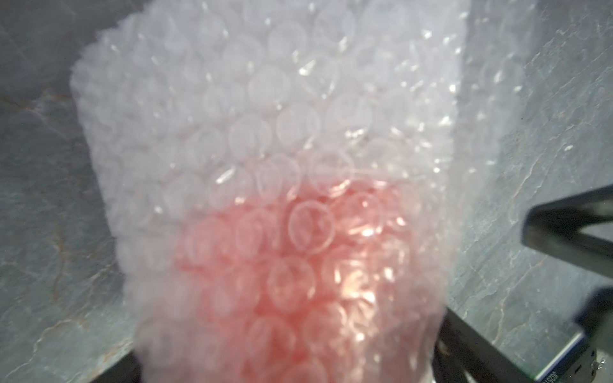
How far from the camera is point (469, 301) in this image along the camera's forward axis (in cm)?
19.3

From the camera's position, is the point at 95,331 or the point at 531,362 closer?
the point at 95,331

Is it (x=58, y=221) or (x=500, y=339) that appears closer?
(x=58, y=221)

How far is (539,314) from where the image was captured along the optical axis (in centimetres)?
23.5

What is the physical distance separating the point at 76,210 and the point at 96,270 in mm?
28

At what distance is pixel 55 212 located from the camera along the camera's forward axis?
0.094 metres

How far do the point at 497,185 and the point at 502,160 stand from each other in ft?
0.065

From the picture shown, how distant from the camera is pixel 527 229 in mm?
72

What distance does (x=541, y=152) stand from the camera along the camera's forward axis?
0.196 metres

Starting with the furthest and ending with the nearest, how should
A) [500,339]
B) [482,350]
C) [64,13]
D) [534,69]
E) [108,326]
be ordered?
[500,339], [534,69], [108,326], [64,13], [482,350]

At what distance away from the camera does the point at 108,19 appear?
0.088 m

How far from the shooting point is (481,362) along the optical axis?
0.194ft

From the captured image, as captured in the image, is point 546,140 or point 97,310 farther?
point 546,140

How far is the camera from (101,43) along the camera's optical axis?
88 millimetres

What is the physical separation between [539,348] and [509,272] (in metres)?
0.126

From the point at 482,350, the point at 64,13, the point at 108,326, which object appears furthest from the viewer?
the point at 108,326

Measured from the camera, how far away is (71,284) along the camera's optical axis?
0.099 meters

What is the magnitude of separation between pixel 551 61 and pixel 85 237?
0.345 metres

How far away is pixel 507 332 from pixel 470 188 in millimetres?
164

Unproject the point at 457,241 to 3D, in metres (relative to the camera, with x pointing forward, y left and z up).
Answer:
(0.176, -0.123, -0.040)

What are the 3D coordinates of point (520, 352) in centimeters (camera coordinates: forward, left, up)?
(23.4, -23.2, -16.7)

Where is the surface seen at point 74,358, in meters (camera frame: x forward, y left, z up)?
(0.104, 0.113, -0.077)

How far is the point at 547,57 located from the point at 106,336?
356 mm
